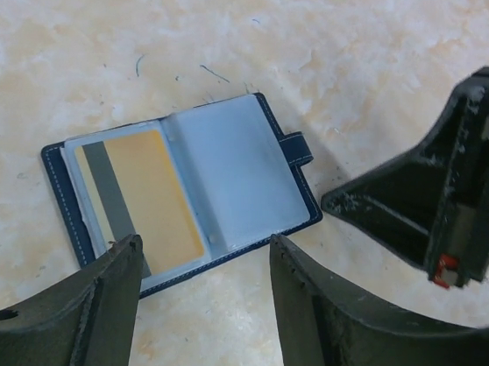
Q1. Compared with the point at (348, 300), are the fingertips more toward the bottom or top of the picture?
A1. top

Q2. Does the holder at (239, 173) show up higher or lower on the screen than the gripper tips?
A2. higher

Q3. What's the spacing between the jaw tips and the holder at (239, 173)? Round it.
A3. 10 cm

